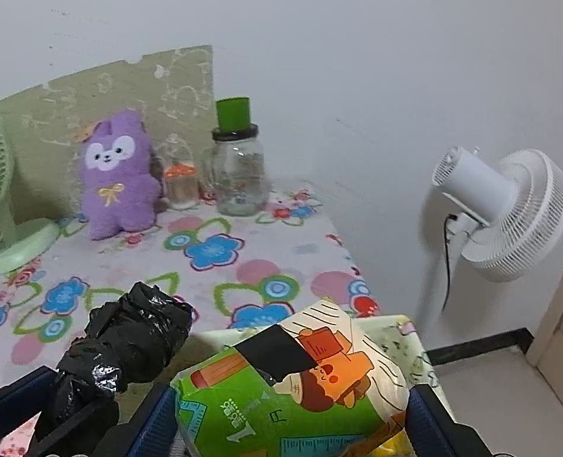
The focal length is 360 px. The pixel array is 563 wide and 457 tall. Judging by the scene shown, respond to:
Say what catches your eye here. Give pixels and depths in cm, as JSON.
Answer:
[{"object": "white fan", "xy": [507, 210], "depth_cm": 59.0}, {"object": "pale patterned fabric storage box", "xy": [417, 363], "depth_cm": 19.4}, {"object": "soft tissue pack", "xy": [295, 409], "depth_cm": 9.8}]

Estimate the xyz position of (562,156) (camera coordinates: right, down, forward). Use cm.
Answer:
(76.4, -24.1, 77.5)

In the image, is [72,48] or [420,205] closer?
[72,48]

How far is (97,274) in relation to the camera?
1.539 ft

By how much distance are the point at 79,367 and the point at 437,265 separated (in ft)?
2.988

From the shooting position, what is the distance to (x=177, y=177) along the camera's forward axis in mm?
594

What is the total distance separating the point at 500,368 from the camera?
110.0 cm

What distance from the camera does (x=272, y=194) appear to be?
66.3cm

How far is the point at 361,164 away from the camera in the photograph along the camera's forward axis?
2.408ft

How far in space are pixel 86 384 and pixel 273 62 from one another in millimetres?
622

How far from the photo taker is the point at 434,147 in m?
0.737

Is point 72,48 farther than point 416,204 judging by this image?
No

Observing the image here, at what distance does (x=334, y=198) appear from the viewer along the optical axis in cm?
76.2

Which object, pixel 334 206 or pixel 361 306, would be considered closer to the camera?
pixel 361 306

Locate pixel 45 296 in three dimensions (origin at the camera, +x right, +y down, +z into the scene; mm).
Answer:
(-337, 81, 431)

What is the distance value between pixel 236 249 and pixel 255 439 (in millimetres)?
413

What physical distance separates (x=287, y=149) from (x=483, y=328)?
888mm

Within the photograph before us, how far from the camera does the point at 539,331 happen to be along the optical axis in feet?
3.454
